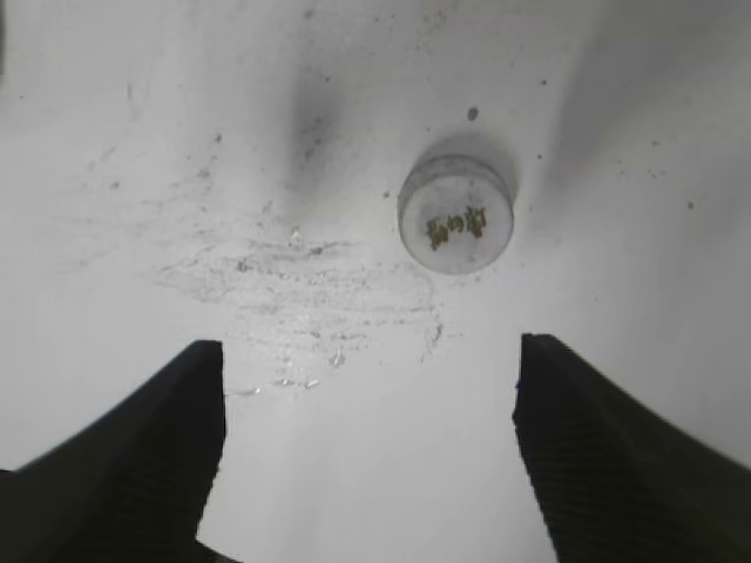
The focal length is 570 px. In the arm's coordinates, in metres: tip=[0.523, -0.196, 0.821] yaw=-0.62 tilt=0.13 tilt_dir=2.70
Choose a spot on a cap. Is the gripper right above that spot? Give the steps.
Cap: at (457, 214)
Where the gripper would land: (392, 273)
Error right in the picture ≈ 0.018 m
Error up in the picture ≈ 0.024 m
Picture right, in the arm's axes = (cos(yaw), sin(yaw)) = (cos(-0.62), sin(-0.62)) = (0.814, -0.581)
Picture up, in the arm's axes = (-sin(yaw), cos(yaw)) = (0.581, 0.814)
Move = error right × picture right + error up × picture up = 0.018 × (0.814, -0.581) + 0.024 × (0.581, 0.814) = (0.029, 0.009) m
Goal = tip + move = (0.523, -0.196) + (0.029, 0.009) = (0.552, -0.187) m
Distance to move = √(0.029² + 0.009²) = 0.030 m
Lined up (within 0.02 m)? 0.030 ≥ 0.02, so no
